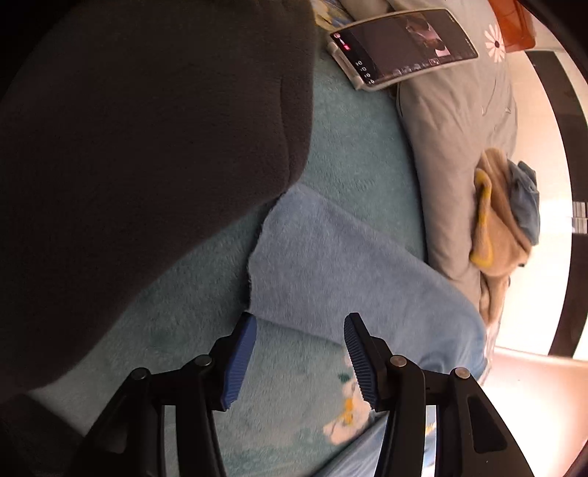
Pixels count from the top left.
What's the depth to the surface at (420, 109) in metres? 0.134 meters
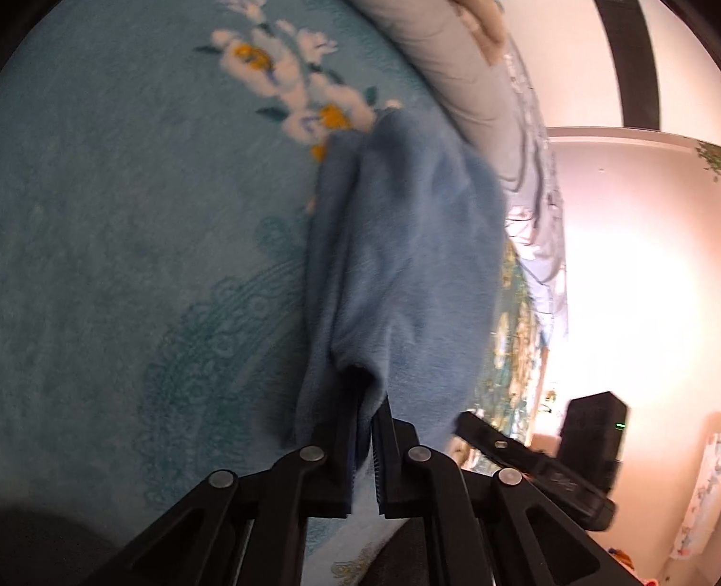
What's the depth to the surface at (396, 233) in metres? 0.145 meters
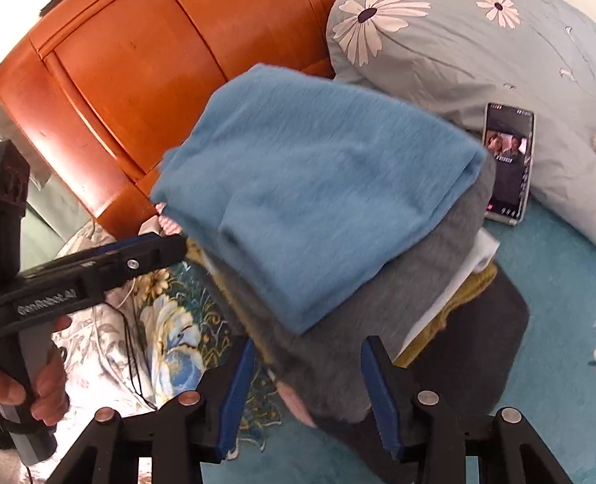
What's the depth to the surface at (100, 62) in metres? 0.390 meters
